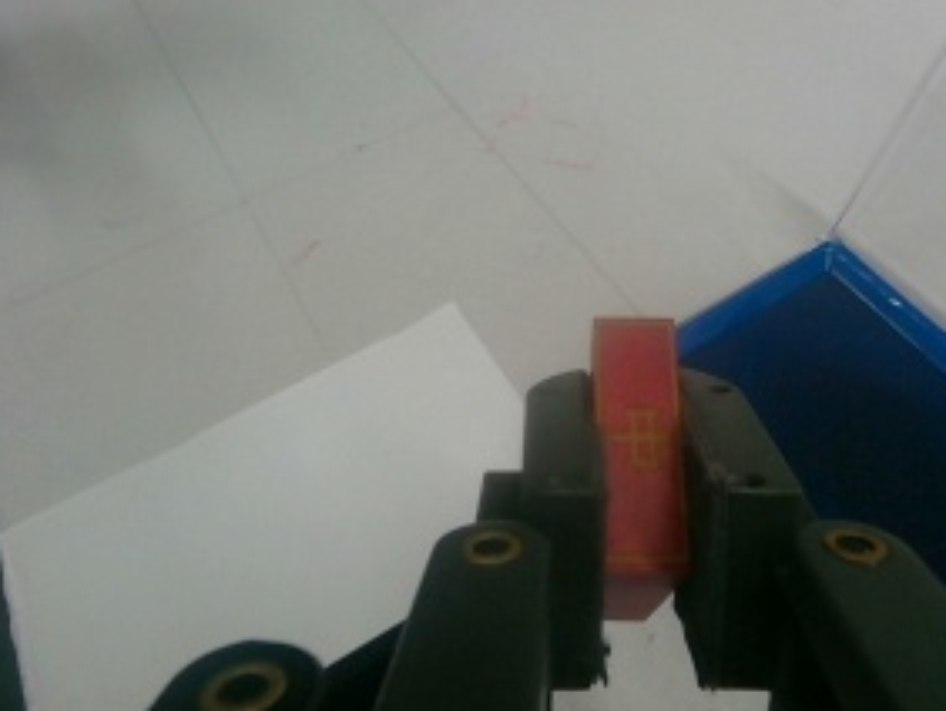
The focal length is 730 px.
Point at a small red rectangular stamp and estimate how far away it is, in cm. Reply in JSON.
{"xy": [642, 461], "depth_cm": 9.0}
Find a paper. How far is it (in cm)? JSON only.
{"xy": [290, 494], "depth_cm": 21.0}
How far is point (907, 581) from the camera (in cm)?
6.5
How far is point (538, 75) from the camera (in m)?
0.30
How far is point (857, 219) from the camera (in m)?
0.25
